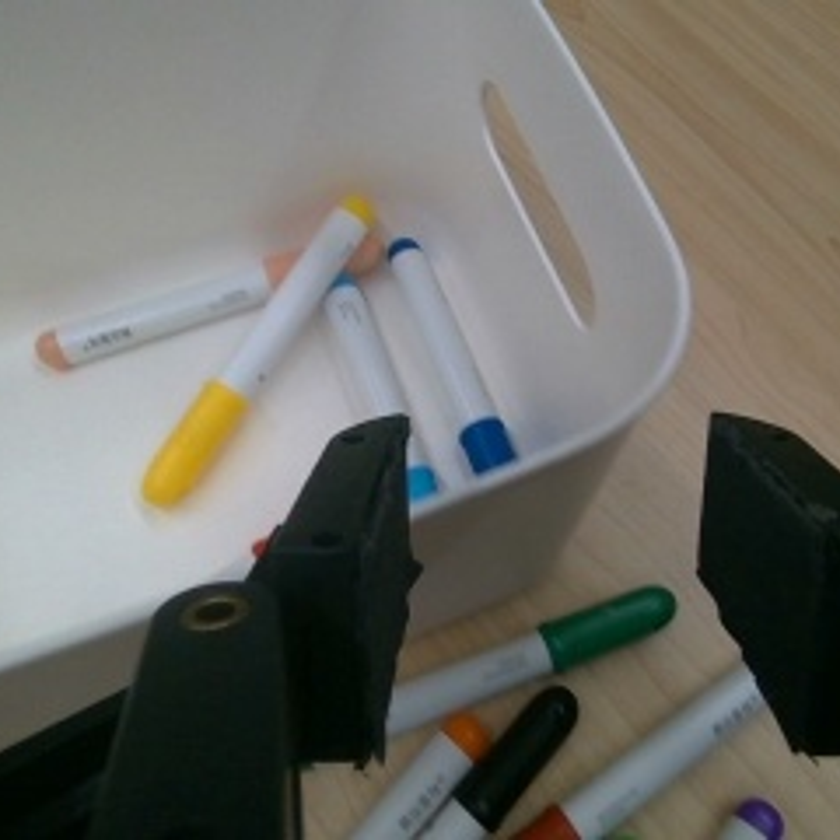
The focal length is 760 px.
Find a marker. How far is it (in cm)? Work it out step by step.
Pixel: (187, 456)
Opposite edges: (155, 501), (366, 200)
Size in pixels = √((366 − 155)² + (501 − 200)²) = 368 px
Actual size ≈ 13.7 cm
Distance = focal length × actual size ÷ size in pixels = 760 × 13.7 ÷ 368 = 28.3 cm
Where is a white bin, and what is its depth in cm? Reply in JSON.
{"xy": [26, 159], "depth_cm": 24.0}
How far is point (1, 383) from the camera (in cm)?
28.2
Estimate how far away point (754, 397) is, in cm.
29.9
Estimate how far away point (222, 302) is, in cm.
29.1
